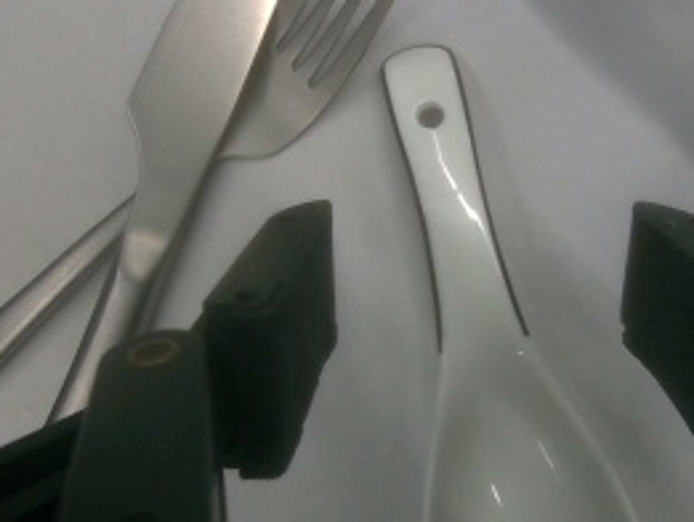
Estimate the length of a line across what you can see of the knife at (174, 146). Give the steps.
Physical size ~ 1.7 cm
Edge pixels: (134, 130), (210, 161)
Size in the image = sqrt((210 - 134)**2 + (161 - 130)**2) = 82 px
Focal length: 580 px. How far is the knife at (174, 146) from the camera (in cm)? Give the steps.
Distance = focal length * physical size / size in the image = 580 * 1.7 / 82 = 12.0 cm
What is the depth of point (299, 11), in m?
0.133
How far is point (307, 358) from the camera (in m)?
0.082
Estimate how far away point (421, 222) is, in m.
0.122
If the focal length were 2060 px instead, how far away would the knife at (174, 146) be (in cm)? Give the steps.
Distance = focal length * physical size / size in the image = 2060 * 1.7 / 82 = 42.7 cm
